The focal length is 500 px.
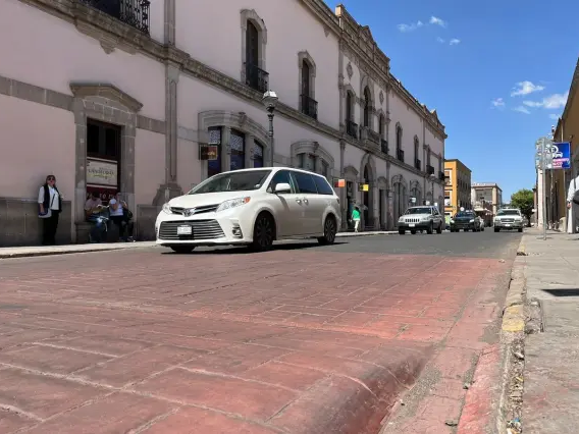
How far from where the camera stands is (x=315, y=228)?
38.0 feet

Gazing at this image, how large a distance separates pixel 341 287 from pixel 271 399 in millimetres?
3354

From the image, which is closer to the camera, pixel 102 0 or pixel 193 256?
pixel 193 256

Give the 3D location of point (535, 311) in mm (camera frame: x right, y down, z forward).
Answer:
(1844, 706, 3754)

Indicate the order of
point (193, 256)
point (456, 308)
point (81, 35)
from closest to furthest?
point (456, 308) → point (193, 256) → point (81, 35)

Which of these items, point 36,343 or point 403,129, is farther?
point 403,129

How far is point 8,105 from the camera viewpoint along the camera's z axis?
11.2 metres

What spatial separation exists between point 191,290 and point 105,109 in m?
10.1

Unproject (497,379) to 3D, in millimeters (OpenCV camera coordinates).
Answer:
(1010, 788, 2428)

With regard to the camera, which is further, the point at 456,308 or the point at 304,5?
the point at 304,5

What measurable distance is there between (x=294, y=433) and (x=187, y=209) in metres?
7.75

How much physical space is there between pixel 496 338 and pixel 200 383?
2044 millimetres

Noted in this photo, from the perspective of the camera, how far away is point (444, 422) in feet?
6.95

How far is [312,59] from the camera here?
2641 centimetres

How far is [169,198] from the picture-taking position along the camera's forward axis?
15.8 metres

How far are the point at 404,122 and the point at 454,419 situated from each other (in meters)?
43.9

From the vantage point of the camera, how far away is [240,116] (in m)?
19.4

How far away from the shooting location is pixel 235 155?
20027 mm

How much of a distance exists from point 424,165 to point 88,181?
42.9 m

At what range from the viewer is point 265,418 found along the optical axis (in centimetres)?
191

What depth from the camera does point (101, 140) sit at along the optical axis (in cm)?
1397

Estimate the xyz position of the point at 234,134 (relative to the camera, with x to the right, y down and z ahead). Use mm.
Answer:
(-2167, -3261, 19886)

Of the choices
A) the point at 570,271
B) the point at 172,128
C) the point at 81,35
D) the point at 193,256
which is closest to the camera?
the point at 570,271
